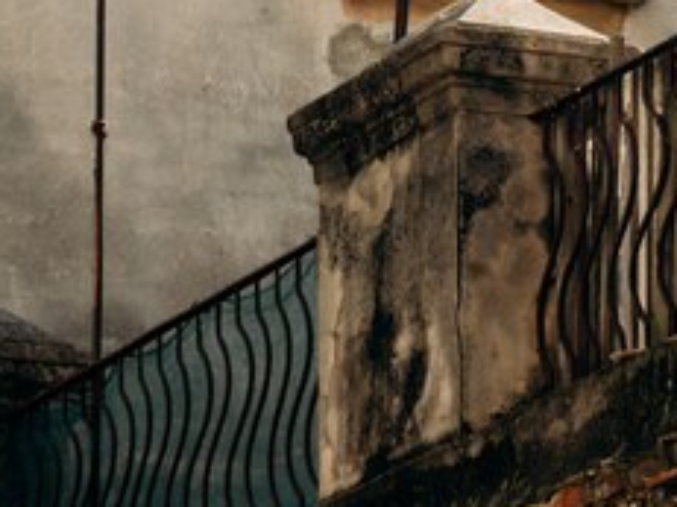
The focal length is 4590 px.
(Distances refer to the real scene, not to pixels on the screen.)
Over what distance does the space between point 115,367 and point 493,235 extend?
2.47 metres

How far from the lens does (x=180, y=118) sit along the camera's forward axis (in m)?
15.9

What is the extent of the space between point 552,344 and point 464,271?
0.91ft

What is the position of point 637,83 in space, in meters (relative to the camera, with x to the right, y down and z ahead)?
(0.71, -0.40, 10.93)

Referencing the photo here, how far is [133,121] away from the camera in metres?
15.8

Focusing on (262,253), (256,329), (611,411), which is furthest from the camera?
(262,253)

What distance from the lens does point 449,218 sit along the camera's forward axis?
11158mm

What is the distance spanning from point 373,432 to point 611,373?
1.24 m

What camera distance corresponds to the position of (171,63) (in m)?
15.9

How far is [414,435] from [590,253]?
2.06 feet

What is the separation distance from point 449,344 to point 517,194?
1.35 ft

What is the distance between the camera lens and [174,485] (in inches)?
525

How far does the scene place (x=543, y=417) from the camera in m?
10.5

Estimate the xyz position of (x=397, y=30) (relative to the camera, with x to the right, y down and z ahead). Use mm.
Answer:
(194, -736, 15172)

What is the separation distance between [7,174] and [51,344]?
1939 mm

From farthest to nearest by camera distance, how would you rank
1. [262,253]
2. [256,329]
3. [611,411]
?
[262,253], [256,329], [611,411]

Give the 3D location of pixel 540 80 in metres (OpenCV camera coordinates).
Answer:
(0.50, -0.42, 11.28)

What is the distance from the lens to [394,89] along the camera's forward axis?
1147 centimetres

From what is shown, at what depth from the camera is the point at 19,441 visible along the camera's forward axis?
13.5 metres

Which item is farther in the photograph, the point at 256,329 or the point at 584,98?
the point at 256,329

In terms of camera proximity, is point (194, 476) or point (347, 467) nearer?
point (347, 467)

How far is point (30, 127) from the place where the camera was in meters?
15.6

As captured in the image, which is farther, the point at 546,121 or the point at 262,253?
the point at 262,253
